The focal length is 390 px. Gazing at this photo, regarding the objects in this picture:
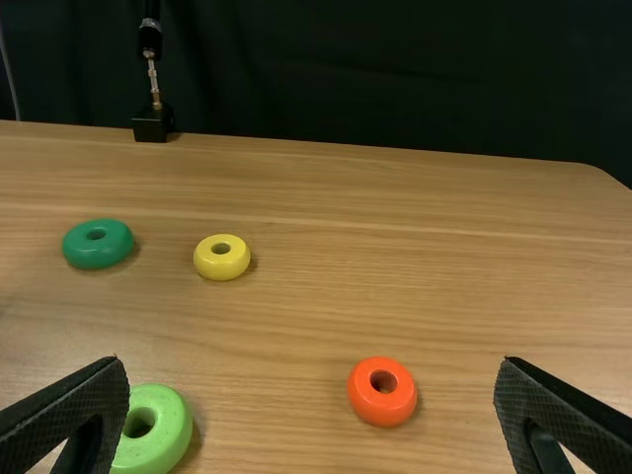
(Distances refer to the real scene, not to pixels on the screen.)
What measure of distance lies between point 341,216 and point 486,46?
15.84 inches

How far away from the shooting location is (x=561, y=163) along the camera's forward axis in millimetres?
607

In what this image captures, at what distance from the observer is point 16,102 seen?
689mm

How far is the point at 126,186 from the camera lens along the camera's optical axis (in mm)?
453

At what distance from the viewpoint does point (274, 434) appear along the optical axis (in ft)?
0.744

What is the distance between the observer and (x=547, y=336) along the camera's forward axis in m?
0.305

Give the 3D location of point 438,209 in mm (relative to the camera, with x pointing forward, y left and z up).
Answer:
(457, -154, 35)

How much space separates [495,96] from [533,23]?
4.37 inches

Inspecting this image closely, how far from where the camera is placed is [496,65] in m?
0.606

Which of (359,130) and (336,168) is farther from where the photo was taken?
(359,130)

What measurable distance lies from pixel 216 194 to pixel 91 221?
0.140 metres

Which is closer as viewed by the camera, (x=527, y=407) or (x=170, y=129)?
(x=527, y=407)

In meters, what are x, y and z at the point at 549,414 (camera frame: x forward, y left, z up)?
(0.073, -0.046, -0.034)

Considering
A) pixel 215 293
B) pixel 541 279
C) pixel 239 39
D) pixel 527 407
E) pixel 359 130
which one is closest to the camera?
pixel 527 407

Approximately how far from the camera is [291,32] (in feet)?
2.008

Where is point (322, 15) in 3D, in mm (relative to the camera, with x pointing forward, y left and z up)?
(596, -20, 350)

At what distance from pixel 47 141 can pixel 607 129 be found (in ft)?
2.891

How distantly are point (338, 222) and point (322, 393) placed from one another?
0.207 meters

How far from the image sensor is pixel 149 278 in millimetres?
328

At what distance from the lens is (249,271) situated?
345 millimetres

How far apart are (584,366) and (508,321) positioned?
0.059 meters

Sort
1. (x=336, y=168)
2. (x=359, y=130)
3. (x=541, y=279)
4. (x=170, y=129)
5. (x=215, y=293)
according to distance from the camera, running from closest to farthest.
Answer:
(x=215, y=293) → (x=541, y=279) → (x=336, y=168) → (x=170, y=129) → (x=359, y=130)
